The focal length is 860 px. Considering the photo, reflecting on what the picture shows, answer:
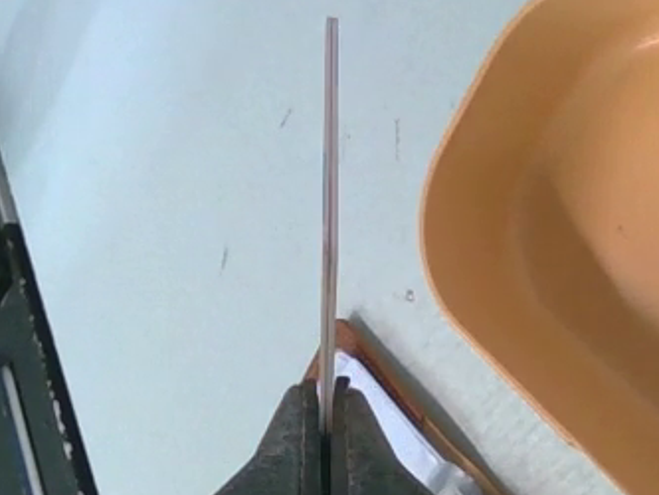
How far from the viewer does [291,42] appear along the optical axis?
0.37 m

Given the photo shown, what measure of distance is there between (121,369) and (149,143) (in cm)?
12.0

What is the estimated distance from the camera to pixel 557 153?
0.843 feet

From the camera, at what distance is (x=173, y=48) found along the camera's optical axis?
17.25 inches

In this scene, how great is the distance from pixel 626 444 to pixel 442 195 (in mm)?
84

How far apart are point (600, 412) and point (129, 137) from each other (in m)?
0.32

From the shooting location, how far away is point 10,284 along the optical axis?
566 millimetres

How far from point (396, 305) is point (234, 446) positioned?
0.378 feet

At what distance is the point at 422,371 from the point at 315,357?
0.165 ft

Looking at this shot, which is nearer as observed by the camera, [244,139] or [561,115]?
[561,115]

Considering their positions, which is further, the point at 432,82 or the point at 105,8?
the point at 105,8

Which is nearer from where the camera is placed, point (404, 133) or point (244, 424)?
point (404, 133)

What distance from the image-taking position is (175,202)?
1.395 ft

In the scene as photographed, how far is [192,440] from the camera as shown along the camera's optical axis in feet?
1.30

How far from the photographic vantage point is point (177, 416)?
41.1cm

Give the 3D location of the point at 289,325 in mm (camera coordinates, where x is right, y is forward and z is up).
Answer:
(-16, 352, -33)

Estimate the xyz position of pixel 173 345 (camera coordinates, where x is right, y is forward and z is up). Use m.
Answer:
(-0.077, 0.418, -0.049)

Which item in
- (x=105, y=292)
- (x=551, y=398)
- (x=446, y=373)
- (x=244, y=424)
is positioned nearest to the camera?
(x=551, y=398)

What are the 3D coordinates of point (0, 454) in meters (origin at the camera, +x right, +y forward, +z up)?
(-0.219, 0.561, -0.138)

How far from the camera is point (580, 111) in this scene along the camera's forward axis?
9.91 inches

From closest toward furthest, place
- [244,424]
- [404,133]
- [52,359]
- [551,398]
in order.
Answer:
1. [551,398]
2. [404,133]
3. [244,424]
4. [52,359]

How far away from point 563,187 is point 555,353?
0.05 metres

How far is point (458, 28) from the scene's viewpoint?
29.6 centimetres
